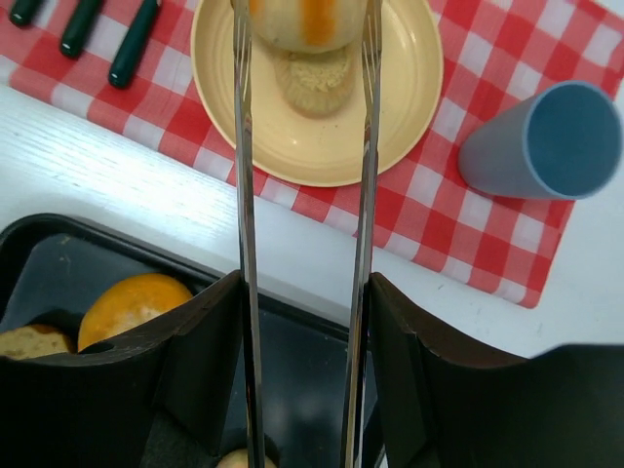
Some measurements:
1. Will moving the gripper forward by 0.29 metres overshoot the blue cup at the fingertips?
Yes
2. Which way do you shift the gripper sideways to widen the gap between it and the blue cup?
Left
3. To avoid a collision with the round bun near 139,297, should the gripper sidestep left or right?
Right
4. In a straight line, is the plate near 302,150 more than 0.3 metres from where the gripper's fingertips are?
No
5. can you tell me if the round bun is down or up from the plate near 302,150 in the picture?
Down
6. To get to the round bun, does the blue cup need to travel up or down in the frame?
Down
